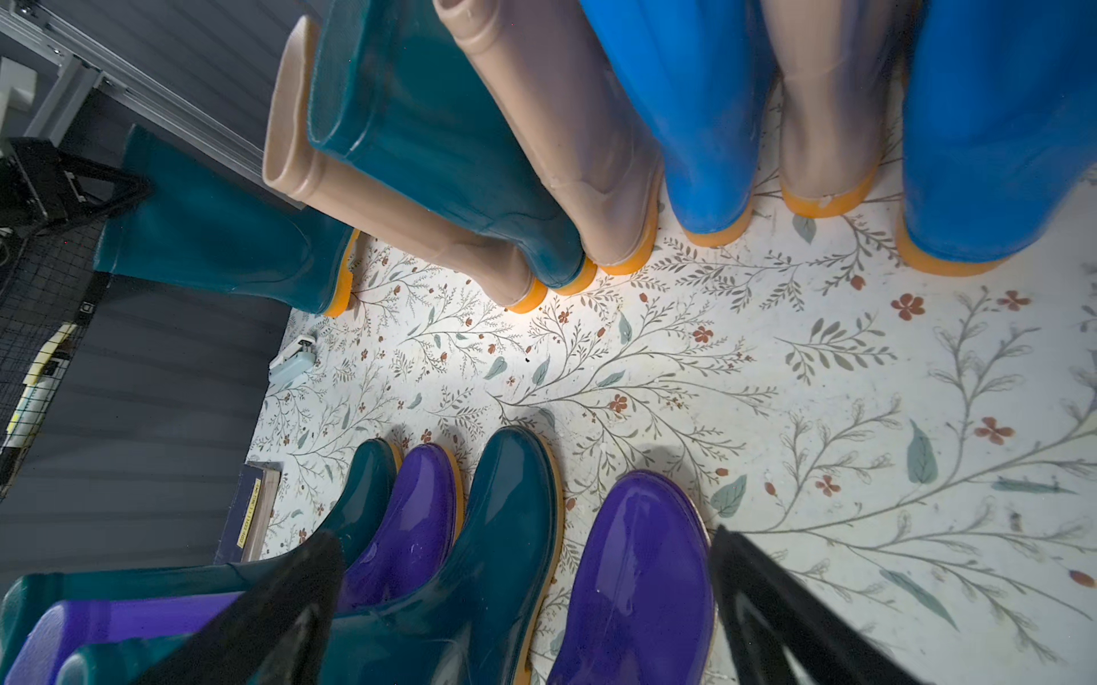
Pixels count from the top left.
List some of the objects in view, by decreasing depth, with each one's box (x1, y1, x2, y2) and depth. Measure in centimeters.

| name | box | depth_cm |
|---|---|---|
| purple rubber boot | [4, 444, 464, 685] | 37.4 |
| purple rubber boot | [547, 471, 715, 685] | 25.1 |
| beige rubber boot | [263, 17, 547, 313] | 21.6 |
| blue rubber boot | [309, 0, 596, 295] | 20.1 |
| beige rubber boot | [433, 0, 662, 275] | 19.6 |
| blue rubber boot | [582, 0, 774, 247] | 19.3 |
| beige rubber boot | [762, 0, 910, 218] | 18.4 |

